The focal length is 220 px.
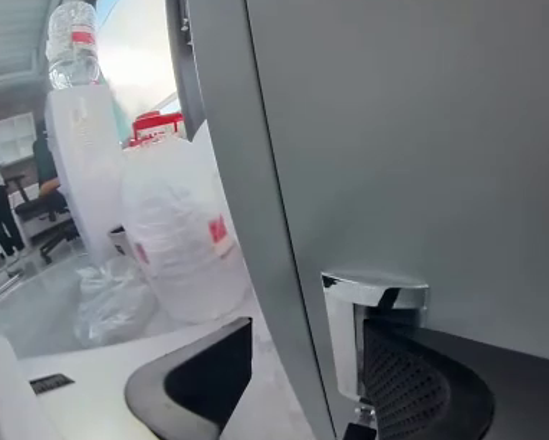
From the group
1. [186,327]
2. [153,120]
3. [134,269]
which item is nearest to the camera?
[153,120]

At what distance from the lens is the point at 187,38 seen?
0.919 m

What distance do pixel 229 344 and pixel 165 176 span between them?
43.8 cm

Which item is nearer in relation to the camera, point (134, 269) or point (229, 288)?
point (229, 288)

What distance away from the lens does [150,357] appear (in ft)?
1.546

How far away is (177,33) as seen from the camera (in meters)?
0.901

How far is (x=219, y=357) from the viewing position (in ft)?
0.247

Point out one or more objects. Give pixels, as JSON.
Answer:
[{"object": "small key", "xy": [355, 436]}, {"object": "chrome handle", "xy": [377, 301]}, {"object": "low door", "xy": [500, 130]}]

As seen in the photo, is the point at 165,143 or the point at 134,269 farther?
the point at 134,269

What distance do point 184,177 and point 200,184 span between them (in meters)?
0.040

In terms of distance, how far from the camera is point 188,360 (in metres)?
0.063

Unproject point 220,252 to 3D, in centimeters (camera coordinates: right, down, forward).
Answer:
(-13.6, 8.1, 54.4)

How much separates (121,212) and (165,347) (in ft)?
1.144

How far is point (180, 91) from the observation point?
1034 mm

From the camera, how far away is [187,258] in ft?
1.625

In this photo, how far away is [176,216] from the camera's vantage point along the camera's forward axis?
1.491 feet

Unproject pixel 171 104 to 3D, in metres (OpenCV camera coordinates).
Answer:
(-0.652, -0.702, 1.214)
